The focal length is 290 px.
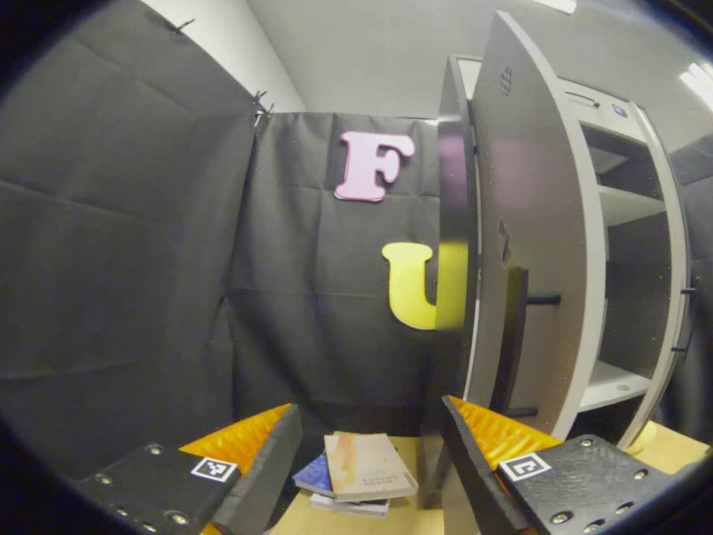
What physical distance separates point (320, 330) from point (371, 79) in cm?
223.4

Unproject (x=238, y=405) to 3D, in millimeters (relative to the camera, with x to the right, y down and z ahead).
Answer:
(-395, 524, 781)

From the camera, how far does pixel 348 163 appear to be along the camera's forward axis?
3.055ft

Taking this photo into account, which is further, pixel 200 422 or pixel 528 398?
pixel 200 422

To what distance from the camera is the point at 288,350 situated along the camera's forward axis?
81.5cm

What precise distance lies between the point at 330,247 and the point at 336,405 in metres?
0.581

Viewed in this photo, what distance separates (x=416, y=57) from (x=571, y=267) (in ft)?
7.439

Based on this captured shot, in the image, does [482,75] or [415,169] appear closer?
[482,75]

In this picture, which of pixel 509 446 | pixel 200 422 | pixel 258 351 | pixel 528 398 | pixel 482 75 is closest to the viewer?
pixel 509 446

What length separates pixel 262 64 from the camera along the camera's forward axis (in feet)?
4.363

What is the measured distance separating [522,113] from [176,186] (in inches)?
30.41

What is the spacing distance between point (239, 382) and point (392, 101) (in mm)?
2596

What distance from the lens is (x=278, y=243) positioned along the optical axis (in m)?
0.855

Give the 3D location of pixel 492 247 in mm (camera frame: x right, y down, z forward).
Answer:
(168, -27, 319)

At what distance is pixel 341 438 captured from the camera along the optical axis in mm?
649

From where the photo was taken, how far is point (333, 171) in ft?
3.032

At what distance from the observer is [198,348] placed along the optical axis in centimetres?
66.2

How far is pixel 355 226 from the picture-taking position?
2.919 ft

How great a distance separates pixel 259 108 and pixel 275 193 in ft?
1.646

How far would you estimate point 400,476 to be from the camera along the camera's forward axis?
1.460 feet

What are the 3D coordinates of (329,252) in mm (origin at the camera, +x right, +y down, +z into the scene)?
(-83, -54, 867)

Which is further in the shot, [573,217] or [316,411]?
[316,411]

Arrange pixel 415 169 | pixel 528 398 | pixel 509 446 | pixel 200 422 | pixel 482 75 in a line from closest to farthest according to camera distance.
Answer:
pixel 509 446
pixel 528 398
pixel 482 75
pixel 200 422
pixel 415 169
